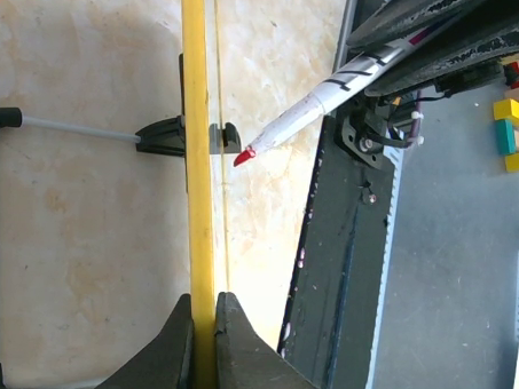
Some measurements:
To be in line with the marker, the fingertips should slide 0.05m to the right.
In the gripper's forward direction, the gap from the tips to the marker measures 0.07m.
